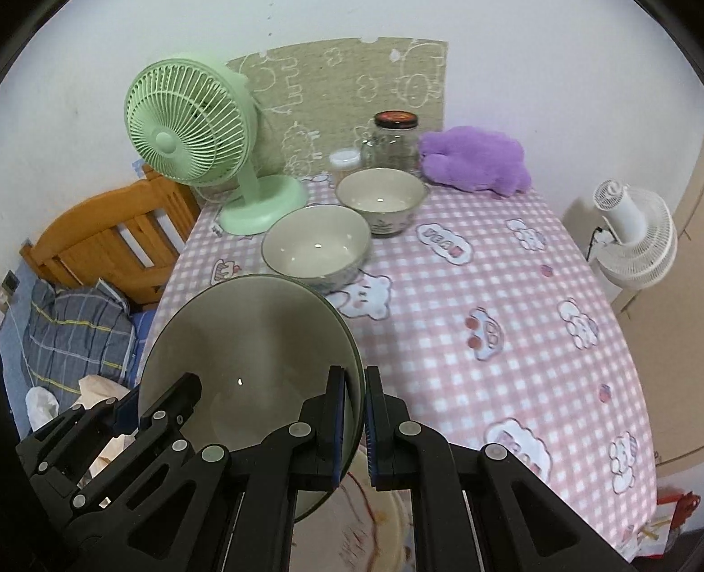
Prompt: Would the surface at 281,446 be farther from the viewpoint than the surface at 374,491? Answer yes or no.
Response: No.

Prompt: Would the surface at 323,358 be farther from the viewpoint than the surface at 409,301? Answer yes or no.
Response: No.

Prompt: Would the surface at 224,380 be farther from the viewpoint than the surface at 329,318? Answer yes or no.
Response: Yes.

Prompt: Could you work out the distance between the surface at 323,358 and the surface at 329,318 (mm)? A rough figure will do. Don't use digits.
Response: Twenty-four millimetres.

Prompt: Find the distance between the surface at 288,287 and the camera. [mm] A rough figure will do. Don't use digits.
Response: One hundred twenty-seven millimetres.

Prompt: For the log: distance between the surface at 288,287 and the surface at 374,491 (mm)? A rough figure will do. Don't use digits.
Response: One hundred sixty-seven millimetres.

